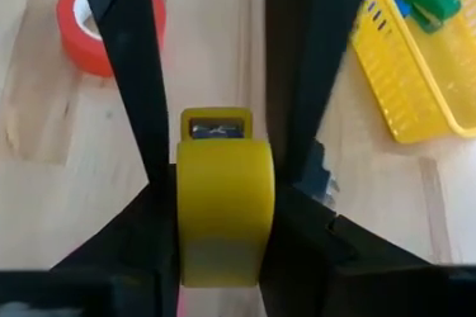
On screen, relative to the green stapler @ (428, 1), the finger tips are lower.
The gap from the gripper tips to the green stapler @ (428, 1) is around 10.1 inches.
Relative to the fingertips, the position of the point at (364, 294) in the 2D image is lower.
